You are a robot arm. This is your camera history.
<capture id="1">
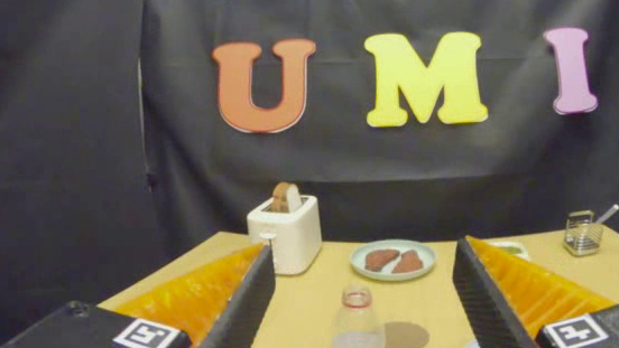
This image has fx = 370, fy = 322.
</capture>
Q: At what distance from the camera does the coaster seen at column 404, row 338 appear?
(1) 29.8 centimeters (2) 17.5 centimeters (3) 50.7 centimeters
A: (3) 50.7 centimeters
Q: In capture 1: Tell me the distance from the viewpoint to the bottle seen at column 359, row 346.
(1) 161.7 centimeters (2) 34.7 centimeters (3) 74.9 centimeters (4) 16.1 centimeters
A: (2) 34.7 centimeters
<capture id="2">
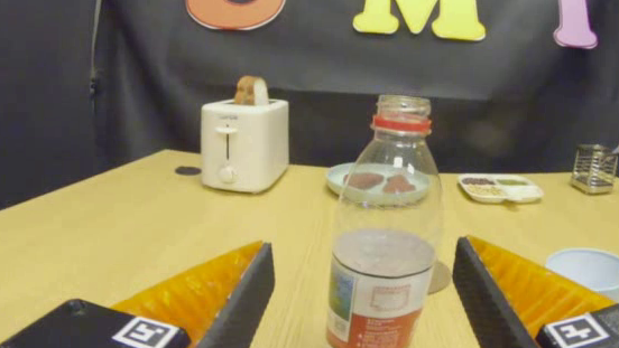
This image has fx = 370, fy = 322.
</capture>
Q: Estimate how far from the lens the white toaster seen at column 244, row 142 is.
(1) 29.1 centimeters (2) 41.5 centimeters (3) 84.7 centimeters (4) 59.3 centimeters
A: (4) 59.3 centimeters
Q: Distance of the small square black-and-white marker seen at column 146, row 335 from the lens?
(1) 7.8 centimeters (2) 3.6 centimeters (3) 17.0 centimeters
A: (1) 7.8 centimeters
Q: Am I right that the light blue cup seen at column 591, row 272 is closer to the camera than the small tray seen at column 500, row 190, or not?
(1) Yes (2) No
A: (1) Yes
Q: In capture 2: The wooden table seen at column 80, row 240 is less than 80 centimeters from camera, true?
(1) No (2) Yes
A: (2) Yes
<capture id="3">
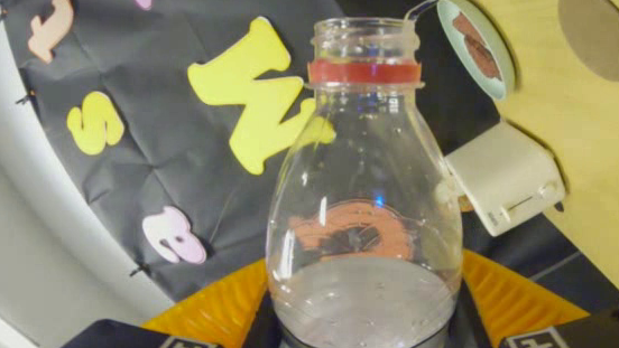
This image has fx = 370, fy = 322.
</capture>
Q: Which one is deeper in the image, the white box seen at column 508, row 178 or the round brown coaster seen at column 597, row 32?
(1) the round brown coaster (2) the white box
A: (2) the white box
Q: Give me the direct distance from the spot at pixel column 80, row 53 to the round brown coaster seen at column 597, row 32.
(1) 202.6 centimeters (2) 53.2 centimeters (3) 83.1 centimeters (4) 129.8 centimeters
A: (4) 129.8 centimeters
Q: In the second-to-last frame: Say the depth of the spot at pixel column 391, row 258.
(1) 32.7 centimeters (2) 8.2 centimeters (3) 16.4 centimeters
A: (3) 16.4 centimeters
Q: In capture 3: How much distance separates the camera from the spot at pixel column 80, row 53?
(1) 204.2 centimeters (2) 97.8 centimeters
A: (2) 97.8 centimeters
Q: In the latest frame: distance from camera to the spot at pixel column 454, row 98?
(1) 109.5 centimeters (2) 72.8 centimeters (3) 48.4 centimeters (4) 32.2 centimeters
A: (2) 72.8 centimeters
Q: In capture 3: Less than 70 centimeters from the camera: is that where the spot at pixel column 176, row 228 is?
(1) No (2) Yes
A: (1) No
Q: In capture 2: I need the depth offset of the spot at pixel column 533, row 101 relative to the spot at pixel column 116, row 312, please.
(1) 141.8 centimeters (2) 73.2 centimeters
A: (2) 73.2 centimeters
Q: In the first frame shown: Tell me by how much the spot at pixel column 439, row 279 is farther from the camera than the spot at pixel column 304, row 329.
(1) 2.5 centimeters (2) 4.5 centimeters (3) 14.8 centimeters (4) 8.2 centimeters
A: (3) 14.8 centimeters
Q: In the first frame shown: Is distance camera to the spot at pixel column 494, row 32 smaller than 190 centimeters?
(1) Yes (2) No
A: (1) Yes
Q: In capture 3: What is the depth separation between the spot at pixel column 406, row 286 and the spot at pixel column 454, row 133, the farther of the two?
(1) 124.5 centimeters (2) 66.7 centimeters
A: (2) 66.7 centimeters
